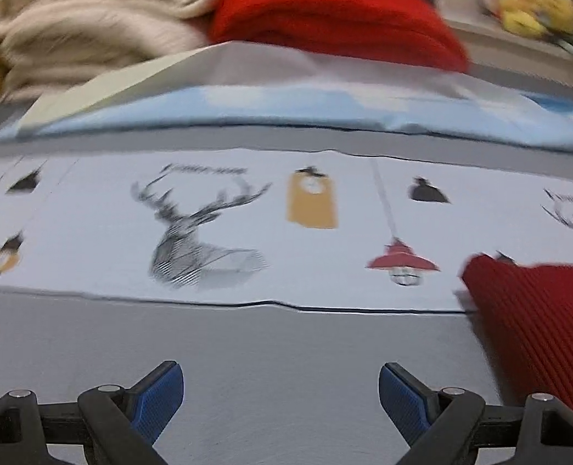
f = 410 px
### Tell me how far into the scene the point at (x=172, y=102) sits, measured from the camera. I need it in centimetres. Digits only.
69.7

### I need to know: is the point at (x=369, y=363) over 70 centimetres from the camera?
no

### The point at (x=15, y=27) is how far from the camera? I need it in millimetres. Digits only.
694

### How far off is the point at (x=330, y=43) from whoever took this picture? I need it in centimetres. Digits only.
74.4

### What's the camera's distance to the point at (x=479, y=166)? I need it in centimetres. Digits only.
60.4

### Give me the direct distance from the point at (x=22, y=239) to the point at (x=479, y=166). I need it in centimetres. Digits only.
67.9

